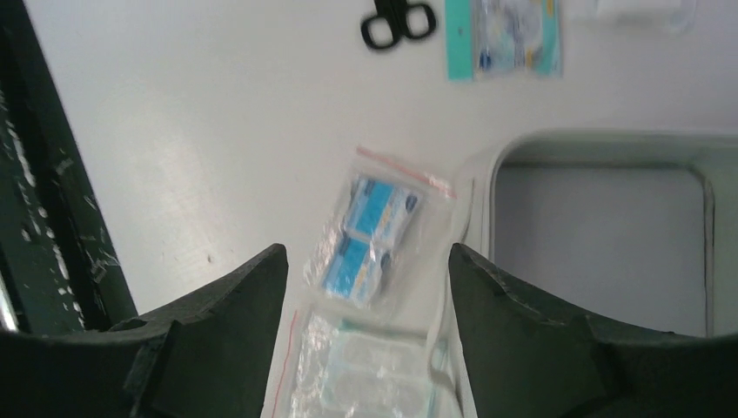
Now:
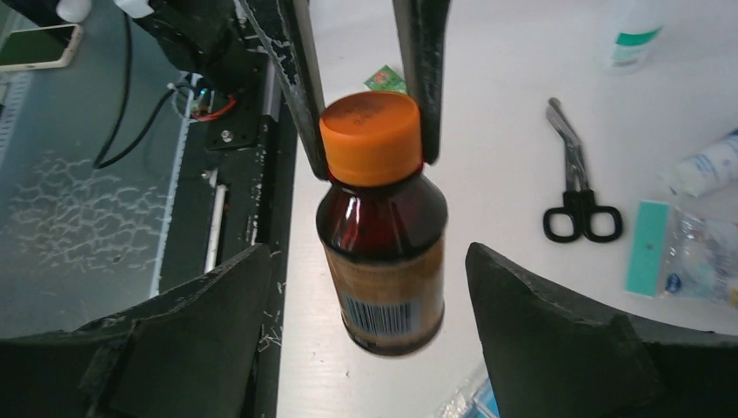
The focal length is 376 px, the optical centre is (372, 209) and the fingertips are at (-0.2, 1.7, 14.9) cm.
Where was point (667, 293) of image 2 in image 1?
[481, 71]
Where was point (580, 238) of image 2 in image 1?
[400, 40]
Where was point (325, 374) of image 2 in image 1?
[185, 271]
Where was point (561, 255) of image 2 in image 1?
[387, 63]
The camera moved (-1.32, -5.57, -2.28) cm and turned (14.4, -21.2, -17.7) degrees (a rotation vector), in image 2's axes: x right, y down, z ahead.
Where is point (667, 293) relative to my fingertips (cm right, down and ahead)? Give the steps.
In image 1: (481, 71)
Lens distortion: small
With the camera's turn undone = (481, 71) rotated by (-14.4, 21.2, 17.7) degrees = (677, 221)
Disparity in y = 221 - 293 = -72 px
Pixels from centre = 221 - 209 = 12 px
Depth = (focal length × move down - pixels from centre × move ahead) / disparity = (376 × (-5.57) - 12 × (-2.28)) / (-72) = (-2094.32 - (-27.36)) / (-72) = -2066.96 / (-72) = 28.7 cm
Right of the camera ≈ 22.9 cm
Down from the camera ≈ 6.5 cm
Offset = (right, down, depth) - fingertips = (22.9, 6.5, 28.7) - (-0.2, 1.7, 14.9) = (23.1, 4.8, 13.8) cm
Between the fingers? no
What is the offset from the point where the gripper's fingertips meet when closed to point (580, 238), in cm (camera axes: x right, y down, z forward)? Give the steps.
In image 1: (400, 40)
Lens distortion: small
With the camera's turn undone = (400, 40) rotated by (-14.4, 21.2, 17.7) degrees = (582, 169)
Disparity in y = 169 - 238 = -69 px
Pixels from centre = 169 - 209 = -40 px
Depth = (focal length × move down - pixels from centre × move ahead) / disparity = (376 × (-5.57) - (-40) × (-2.28)) / (-69) = (-2094.32 - 91.2) / (-69) = -2185.52 / (-69) = 31.7 cm
Right of the camera ≈ 17.8 cm
Down from the camera ≈ 2.4 cm
Offset = (right, down, depth) - fingertips = (17.8, 2.4, 31.7) - (-0.2, 1.7, 14.9) = (18.0, 0.7, 16.8) cm
Between the fingers? no
